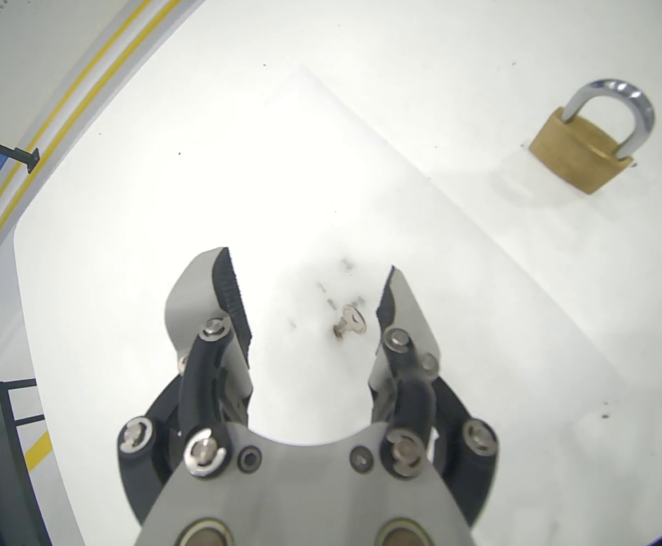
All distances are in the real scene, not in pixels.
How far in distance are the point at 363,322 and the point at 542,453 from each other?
0.12 meters

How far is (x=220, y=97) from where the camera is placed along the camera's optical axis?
245mm

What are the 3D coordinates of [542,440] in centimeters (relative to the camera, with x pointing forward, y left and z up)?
(13.6, -11.3, -8.9)

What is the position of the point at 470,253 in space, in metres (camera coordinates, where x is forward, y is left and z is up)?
(0.160, -0.083, 0.011)

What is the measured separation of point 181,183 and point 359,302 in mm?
204

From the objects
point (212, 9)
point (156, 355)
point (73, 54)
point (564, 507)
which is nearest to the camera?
point (564, 507)

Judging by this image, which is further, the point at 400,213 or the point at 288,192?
the point at 288,192

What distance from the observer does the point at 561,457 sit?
0.436 ft

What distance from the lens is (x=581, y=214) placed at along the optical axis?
15.0 cm

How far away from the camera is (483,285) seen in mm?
156

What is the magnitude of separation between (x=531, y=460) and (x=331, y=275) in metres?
0.15

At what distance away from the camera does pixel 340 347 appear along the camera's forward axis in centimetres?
17.1

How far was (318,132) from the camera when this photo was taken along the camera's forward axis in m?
0.21

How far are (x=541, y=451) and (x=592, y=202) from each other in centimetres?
14.1

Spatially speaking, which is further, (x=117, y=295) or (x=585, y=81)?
(x=117, y=295)

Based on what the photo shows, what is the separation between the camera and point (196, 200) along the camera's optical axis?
0.756 feet

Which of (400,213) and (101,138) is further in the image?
(101,138)

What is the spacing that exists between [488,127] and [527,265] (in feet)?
0.30

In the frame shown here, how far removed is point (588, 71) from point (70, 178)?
1.707 ft

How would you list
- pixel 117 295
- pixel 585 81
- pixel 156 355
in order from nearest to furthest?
pixel 585 81 → pixel 156 355 → pixel 117 295

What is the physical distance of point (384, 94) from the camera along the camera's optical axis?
0.20 m

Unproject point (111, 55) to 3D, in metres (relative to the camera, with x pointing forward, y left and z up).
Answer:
(1.305, 1.239, 1.240)

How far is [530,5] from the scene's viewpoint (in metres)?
0.18
